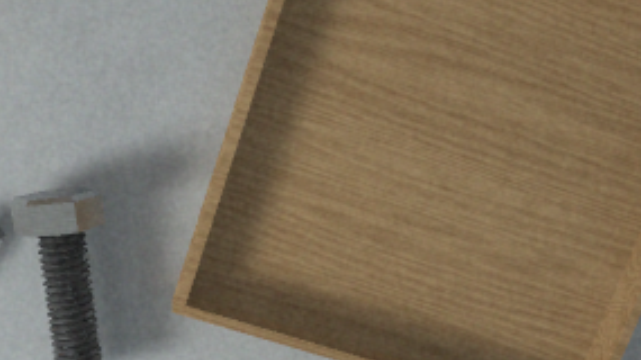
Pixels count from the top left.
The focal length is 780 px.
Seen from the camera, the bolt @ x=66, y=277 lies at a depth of 0.293 m.
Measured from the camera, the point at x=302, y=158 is 0.326 m away.
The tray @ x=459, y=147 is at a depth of 0.338 m.
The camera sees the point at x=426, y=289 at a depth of 0.342 m.
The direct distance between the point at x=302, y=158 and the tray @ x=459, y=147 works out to 0.066 m.
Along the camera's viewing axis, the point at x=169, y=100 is 0.317 m out.
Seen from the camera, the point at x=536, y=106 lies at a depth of 0.342 m.
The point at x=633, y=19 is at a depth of 0.344 m.
